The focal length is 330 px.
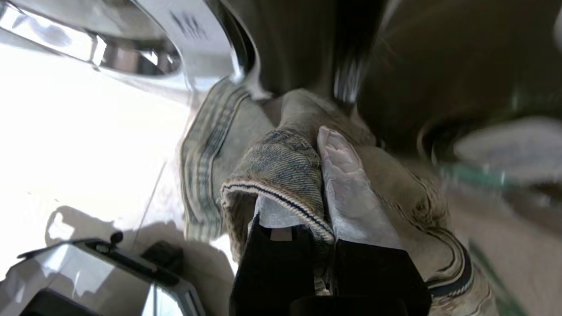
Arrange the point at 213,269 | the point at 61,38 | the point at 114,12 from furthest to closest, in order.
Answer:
the point at 213,269
the point at 61,38
the point at 114,12

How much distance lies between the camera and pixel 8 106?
0.960m

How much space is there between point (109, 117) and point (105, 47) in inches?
18.60

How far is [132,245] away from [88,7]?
2.092ft

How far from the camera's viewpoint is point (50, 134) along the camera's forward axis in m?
0.935

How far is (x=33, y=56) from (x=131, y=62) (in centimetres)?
70.1

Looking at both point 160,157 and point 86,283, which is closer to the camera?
point 86,283

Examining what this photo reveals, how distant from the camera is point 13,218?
925 mm

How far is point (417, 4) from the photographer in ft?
0.533

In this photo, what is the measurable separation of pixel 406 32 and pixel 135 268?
1.969 ft

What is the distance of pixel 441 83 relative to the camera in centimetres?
20.8

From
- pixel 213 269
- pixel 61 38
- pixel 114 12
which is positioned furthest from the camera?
pixel 213 269

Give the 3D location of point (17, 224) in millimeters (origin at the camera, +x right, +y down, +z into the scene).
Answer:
(-724, 182, 921)

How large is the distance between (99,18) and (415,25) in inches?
14.76

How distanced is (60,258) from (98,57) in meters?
0.375

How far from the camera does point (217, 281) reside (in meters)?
0.823

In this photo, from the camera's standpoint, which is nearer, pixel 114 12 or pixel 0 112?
pixel 114 12

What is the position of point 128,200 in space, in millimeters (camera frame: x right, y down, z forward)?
(-398, 111, 877)

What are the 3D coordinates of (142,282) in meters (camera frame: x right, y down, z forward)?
(-0.241, 0.216, 0.585)

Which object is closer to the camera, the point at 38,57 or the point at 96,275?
the point at 96,275

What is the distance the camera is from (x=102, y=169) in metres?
0.898

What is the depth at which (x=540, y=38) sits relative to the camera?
13.1 centimetres

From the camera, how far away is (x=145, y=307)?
0.579m
